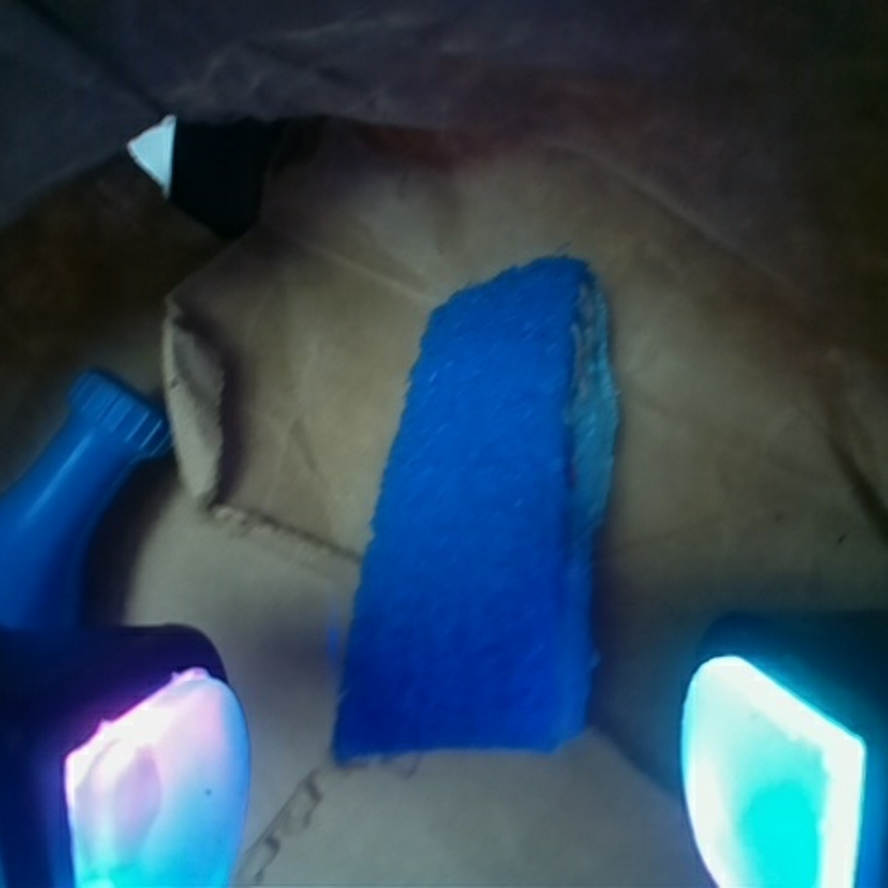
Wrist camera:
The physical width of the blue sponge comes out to three centimetres.
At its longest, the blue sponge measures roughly seven centimetres.
